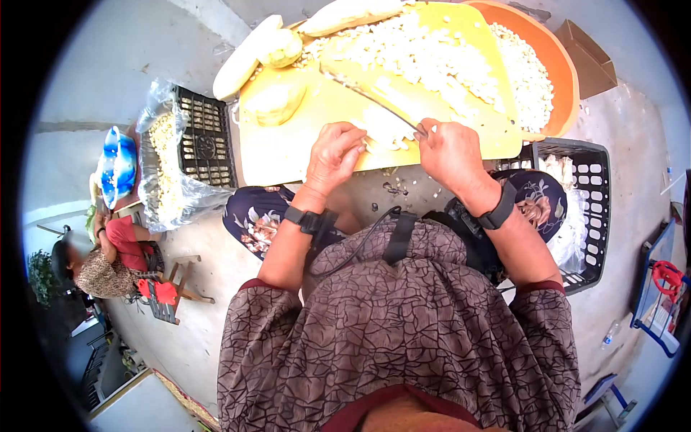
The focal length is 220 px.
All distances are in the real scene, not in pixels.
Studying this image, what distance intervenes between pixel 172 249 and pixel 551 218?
5.198ft

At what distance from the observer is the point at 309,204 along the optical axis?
13.59 inches

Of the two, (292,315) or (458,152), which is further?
(292,315)

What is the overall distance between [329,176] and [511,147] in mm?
361

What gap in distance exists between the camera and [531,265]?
0.23 meters

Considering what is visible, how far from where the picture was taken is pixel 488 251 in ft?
1.10

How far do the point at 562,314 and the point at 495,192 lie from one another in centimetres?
18.0

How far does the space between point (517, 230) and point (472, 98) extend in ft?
0.92

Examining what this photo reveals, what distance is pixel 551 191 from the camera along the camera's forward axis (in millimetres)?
236

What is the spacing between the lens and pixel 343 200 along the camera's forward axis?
27.91 inches

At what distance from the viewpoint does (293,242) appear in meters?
0.33

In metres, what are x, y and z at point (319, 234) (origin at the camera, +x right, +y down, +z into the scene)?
(-0.081, 0.026, 0.403)

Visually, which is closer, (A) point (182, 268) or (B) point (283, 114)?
(B) point (283, 114)

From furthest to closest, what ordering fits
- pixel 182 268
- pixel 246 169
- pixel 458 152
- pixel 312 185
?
1. pixel 182 268
2. pixel 246 169
3. pixel 312 185
4. pixel 458 152

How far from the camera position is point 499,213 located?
22.7 cm

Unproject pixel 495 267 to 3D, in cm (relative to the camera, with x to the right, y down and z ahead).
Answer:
(22.4, 7.9, 32.4)

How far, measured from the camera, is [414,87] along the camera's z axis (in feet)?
1.16

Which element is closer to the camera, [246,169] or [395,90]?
[395,90]

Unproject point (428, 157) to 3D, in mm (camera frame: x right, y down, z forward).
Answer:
(78, -76, 253)

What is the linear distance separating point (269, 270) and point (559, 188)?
18.45 inches

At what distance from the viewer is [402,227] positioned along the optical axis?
0.39 m

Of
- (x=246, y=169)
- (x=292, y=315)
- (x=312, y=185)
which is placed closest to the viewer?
(x=292, y=315)

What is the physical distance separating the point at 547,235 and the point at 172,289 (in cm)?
121.1
